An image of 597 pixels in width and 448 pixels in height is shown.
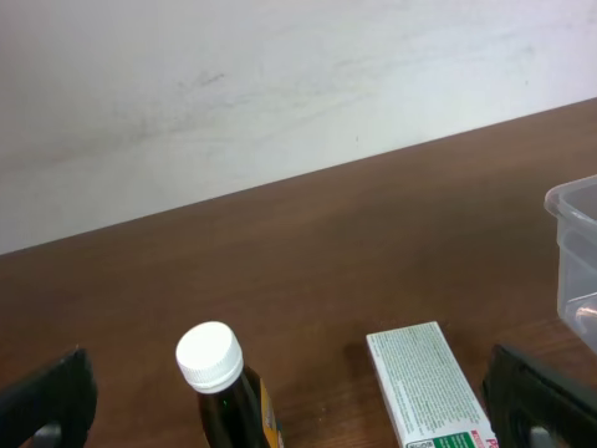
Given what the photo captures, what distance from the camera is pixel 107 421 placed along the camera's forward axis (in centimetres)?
31.4

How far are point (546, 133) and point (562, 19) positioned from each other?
0.553ft

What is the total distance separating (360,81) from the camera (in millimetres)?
590

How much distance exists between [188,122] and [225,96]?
68 millimetres

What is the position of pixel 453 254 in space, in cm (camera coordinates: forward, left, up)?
(39.1, -15.0, -2.9)

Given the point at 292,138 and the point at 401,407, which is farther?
the point at 292,138

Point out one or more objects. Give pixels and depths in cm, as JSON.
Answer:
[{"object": "white cap", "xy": [220, 386], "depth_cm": 17.4}, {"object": "pale wall", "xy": [207, 87], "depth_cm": 57.1}]

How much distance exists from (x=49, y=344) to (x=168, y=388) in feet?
0.59

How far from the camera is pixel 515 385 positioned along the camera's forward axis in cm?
8.3

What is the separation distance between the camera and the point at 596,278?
245mm

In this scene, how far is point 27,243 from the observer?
0.65 m

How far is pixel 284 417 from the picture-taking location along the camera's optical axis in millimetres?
282

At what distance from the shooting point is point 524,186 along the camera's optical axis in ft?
1.53

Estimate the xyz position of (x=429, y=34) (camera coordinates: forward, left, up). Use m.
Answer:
(0.569, -0.185, 0.268)

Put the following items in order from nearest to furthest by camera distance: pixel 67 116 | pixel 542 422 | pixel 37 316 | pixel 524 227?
pixel 542 422 < pixel 524 227 < pixel 37 316 < pixel 67 116

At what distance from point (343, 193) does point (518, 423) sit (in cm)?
48.3

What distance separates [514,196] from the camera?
0.46 metres

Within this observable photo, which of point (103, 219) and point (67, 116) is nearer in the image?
point (67, 116)
